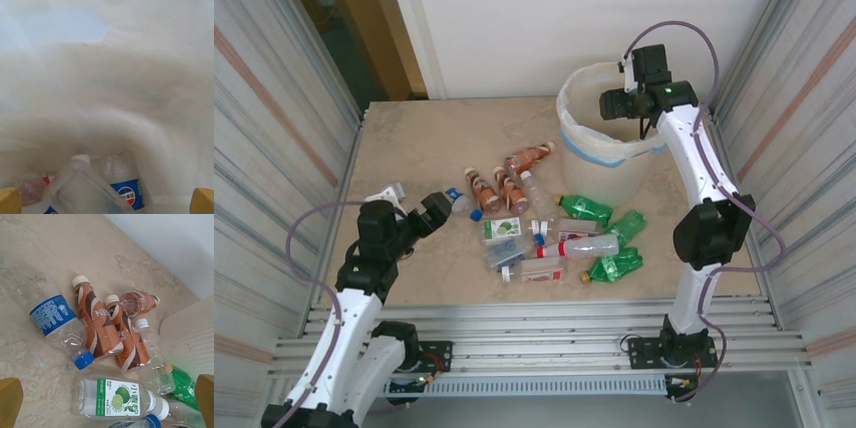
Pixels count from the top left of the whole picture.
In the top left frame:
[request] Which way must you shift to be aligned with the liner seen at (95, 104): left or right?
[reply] left
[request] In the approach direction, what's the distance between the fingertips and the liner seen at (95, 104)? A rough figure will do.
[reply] 5 inches
